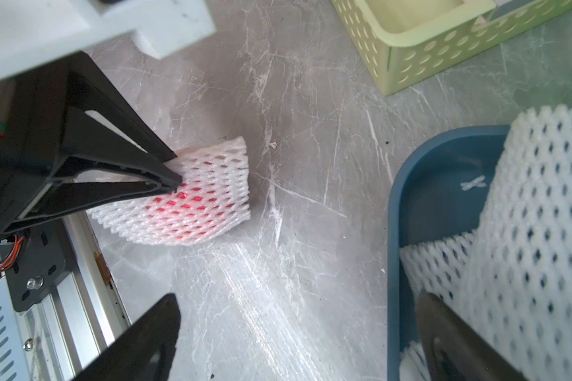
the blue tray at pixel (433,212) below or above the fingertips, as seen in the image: above
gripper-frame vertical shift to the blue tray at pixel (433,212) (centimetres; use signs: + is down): 3.9
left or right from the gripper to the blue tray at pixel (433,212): right
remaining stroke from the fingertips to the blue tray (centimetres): 10.4
